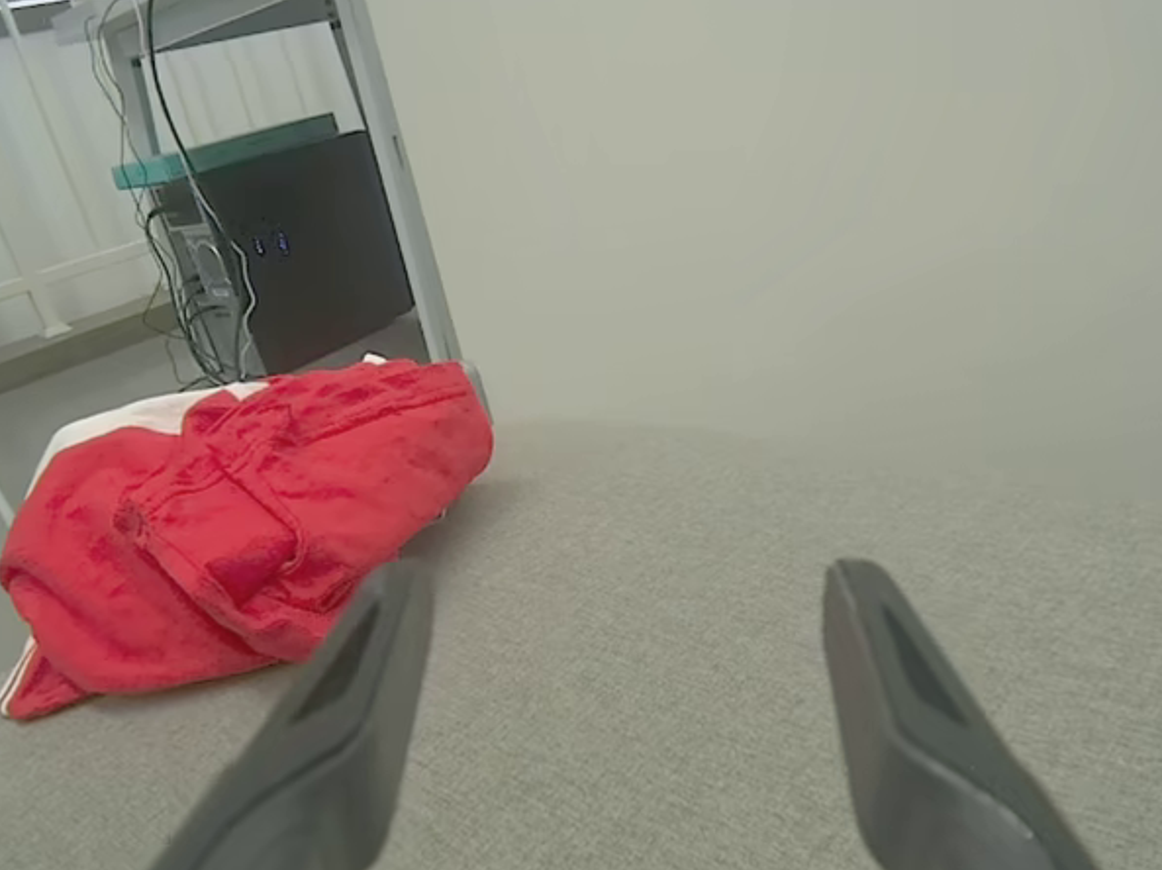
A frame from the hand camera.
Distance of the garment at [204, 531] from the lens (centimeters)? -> 34.8 cm.
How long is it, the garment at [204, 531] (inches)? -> 7.8 in.
